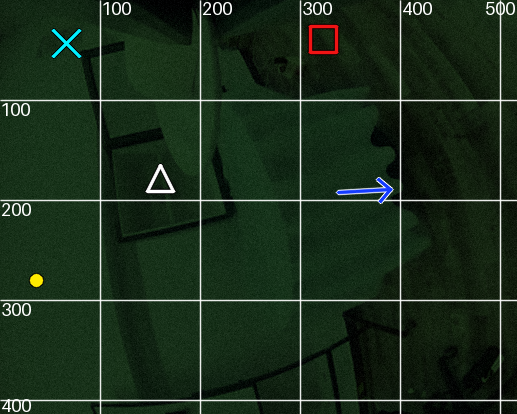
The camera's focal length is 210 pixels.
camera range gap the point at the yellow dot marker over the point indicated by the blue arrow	35.3 cm.
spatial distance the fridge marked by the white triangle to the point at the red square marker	119.1 cm.
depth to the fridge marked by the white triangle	99.0 cm.
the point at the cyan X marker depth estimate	111.2 cm.
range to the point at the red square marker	99.6 cm.
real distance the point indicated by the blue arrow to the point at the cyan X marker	270.0 cm.
